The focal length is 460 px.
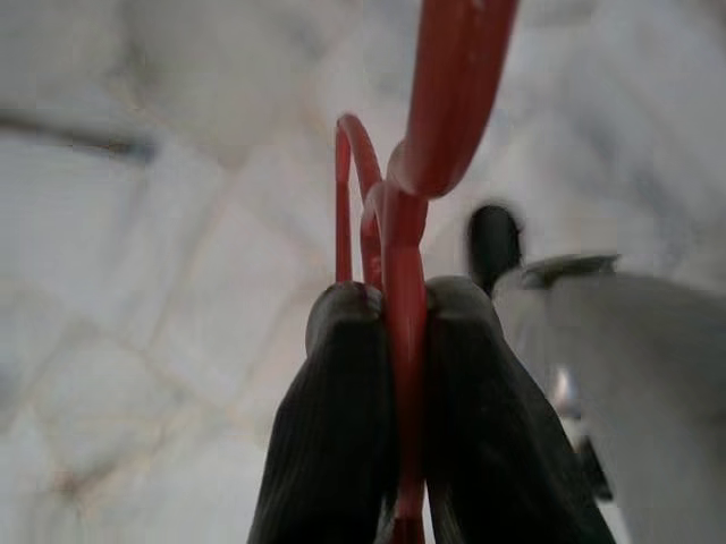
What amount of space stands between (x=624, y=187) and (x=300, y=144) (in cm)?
43.9

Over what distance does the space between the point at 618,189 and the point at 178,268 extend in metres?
0.617

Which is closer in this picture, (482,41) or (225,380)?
(482,41)

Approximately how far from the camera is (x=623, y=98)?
0.600 metres

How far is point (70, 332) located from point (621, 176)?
819 millimetres

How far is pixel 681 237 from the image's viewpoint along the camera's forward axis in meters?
0.613

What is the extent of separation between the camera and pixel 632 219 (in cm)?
61.4

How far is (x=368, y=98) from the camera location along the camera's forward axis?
618 mm

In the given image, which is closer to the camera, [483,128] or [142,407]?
[483,128]

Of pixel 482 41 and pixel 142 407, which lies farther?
pixel 142 407

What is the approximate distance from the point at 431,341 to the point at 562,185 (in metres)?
0.610

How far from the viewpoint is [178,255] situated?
2.159 feet

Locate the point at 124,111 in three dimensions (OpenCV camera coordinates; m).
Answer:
(-0.354, -0.230, 0.657)

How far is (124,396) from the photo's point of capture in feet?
2.223

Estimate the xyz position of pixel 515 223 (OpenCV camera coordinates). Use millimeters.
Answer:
(195, -63, 614)

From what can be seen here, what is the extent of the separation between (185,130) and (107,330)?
0.317 m

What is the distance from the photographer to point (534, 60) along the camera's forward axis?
60.1 centimetres

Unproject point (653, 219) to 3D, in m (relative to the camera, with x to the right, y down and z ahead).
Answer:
(0.379, -0.069, 0.612)

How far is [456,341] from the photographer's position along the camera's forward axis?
2.66 inches

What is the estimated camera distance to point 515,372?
0.215 ft

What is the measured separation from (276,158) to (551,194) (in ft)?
1.238
